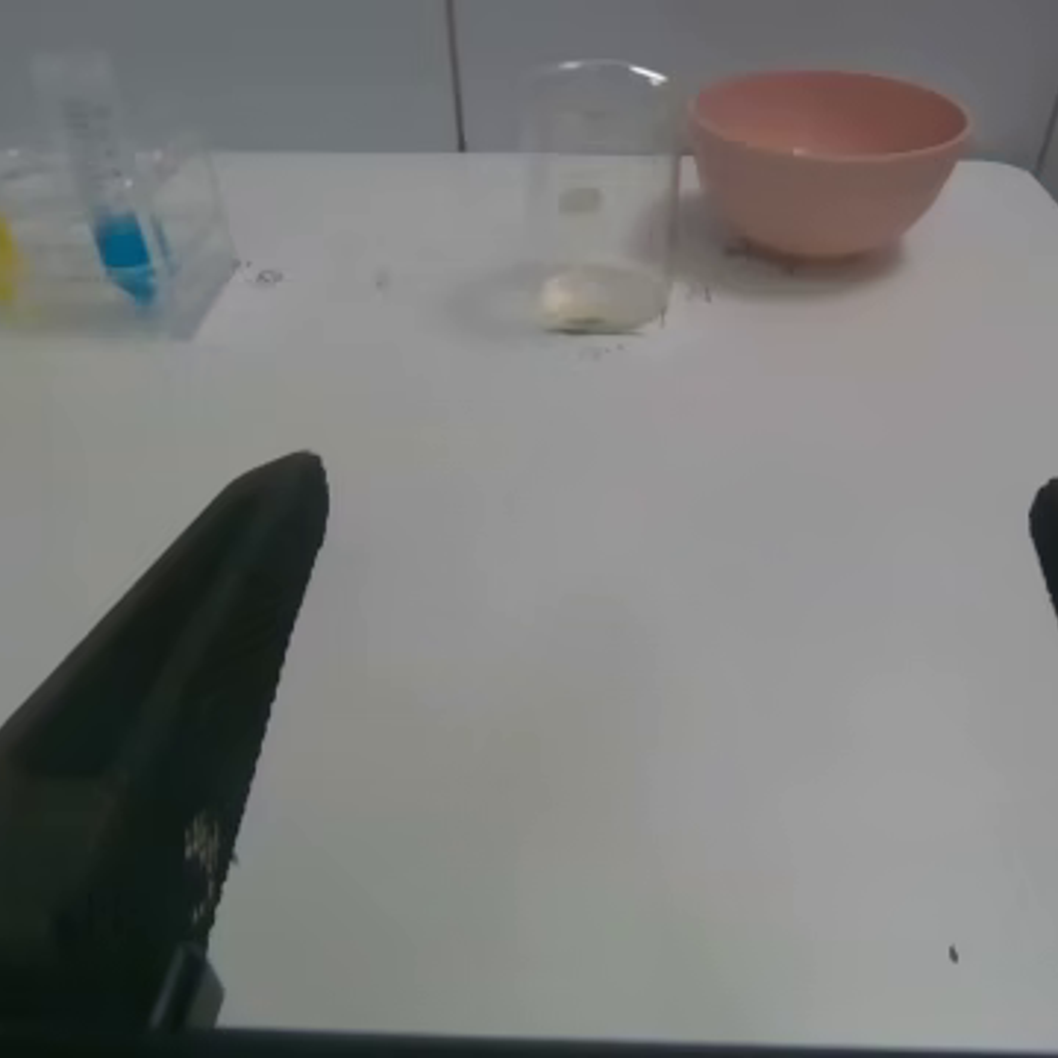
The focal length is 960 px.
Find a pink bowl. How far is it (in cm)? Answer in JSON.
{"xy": [871, 133], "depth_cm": 55.7}
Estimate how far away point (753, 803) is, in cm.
27.3
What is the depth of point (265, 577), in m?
0.100
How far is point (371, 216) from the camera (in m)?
0.579
